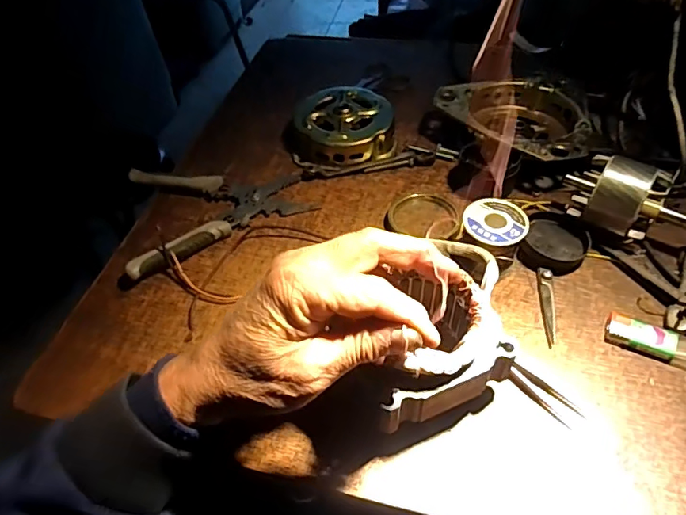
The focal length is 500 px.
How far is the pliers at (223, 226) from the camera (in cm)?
50.0
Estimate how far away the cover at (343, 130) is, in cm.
55.5
